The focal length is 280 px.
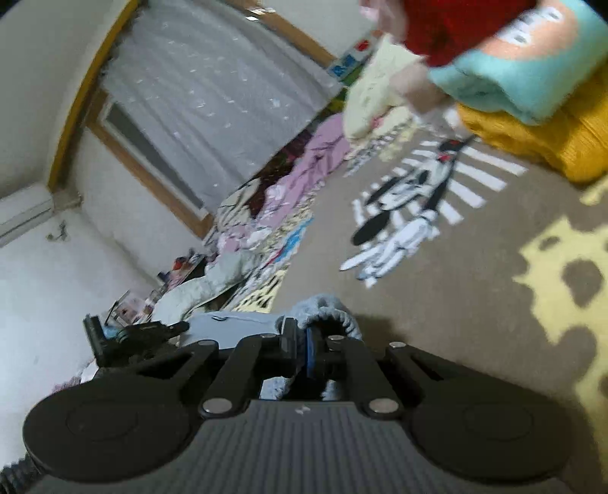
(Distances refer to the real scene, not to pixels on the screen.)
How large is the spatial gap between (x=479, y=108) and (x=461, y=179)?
0.260ft

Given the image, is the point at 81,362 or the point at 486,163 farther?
the point at 81,362

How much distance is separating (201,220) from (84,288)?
1.100 metres

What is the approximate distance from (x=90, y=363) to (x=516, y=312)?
1.934 meters

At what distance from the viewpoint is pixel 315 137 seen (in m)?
1.319

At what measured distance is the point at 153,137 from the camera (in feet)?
5.340

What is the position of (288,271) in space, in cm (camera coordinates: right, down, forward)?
(-2.2, 2.8, 51.8)

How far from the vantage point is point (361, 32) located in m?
1.209

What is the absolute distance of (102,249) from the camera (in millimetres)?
2039

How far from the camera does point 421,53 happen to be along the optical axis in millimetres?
176

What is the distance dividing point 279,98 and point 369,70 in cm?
78.3

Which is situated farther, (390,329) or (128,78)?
(128,78)

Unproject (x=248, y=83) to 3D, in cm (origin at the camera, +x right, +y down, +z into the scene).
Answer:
(-30.4, -100.2, 140.0)

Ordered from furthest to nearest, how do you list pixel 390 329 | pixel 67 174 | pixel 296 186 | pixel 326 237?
pixel 67 174 > pixel 296 186 > pixel 326 237 > pixel 390 329

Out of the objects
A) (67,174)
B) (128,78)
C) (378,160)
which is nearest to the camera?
(378,160)

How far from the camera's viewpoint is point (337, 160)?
1.146 metres

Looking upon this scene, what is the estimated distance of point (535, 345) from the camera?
83 mm

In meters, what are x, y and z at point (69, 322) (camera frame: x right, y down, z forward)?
(-1.615, 0.462, 1.439)

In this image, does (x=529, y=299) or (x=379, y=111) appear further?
(x=379, y=111)

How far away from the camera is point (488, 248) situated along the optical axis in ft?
0.490

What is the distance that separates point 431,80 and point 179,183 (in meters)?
1.981

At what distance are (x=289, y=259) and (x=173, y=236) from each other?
1.753 m

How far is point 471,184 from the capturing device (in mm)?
214
